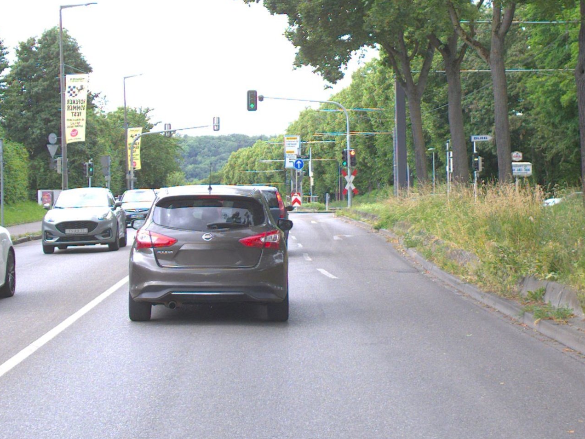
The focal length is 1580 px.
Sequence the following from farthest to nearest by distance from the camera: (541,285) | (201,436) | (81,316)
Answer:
(541,285)
(81,316)
(201,436)

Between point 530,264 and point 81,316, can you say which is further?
point 530,264

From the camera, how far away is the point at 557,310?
17.3m

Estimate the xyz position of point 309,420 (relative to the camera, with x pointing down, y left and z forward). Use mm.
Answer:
(1318, -110, 10446)

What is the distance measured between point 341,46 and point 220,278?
101ft

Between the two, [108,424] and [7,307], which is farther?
[7,307]

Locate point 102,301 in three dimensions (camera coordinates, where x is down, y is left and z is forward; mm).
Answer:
(1069, 2495, 20708)

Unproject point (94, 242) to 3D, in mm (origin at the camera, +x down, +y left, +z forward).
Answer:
(558, 4734, 37730)

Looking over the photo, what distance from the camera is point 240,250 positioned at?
648 inches

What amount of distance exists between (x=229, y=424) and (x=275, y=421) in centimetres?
38

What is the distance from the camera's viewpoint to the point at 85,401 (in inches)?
441

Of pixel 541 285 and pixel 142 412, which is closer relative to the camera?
pixel 142 412

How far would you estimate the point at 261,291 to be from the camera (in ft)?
54.1

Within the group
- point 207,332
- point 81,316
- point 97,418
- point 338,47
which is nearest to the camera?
point 97,418

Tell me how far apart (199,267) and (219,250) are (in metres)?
0.27

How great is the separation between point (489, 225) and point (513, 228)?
3583mm

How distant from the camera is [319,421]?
1026cm

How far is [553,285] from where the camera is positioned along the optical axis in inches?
754

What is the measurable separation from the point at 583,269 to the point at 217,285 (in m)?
4.46

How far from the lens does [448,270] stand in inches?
1068

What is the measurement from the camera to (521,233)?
20623mm

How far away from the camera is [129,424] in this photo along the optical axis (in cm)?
1005

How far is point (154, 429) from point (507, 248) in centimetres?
1171
